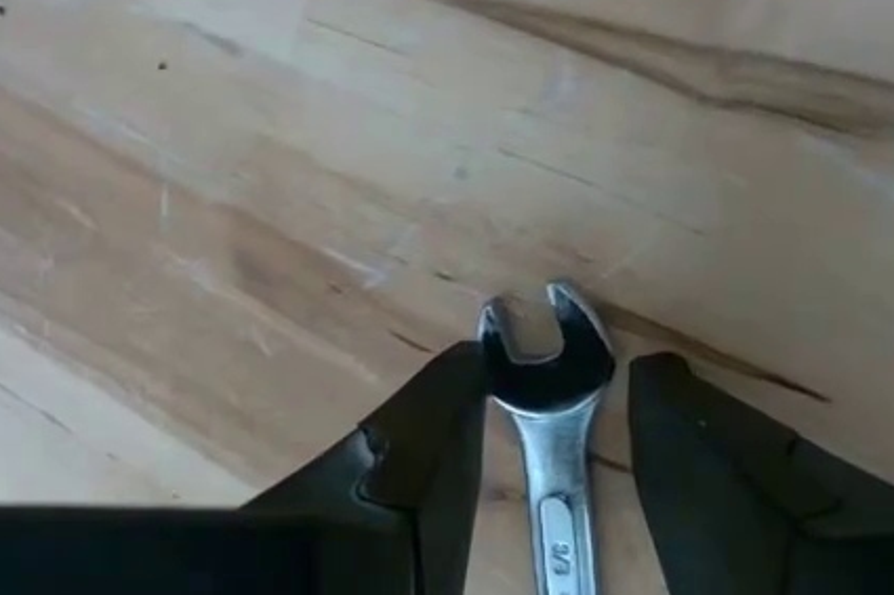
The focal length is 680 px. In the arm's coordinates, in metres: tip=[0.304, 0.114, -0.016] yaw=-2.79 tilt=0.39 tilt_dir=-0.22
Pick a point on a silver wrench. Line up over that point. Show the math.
Silver wrench: at (552, 419)
Spot straight below the gripper: (561, 363)
Offset right in the image ≈ 0.001 m
Offset up in the image ≈ -0.006 m
Image right, in the arm's axes = (cos(yaw), sin(yaw)) = (cos(-2.79), sin(-2.79)) = (-0.939, -0.344)
Image up, in the arm's axes = (-sin(yaw), cos(yaw)) = (0.344, -0.939)
Move = offset right · image right + offset up · image up = 0.001 · (-0.939, -0.344) + (-0.006) · (0.344, -0.939) = (-0.003, 0.005) m
New position = tip + move = (0.304, 0.114) + (-0.003, 0.005) = (0.301, 0.119) m
Length of the move = √((-0.003)² + 0.005²) = 0.006 m
Lined up already (within 0.02 m)? 0.006 < 0.02, so yes
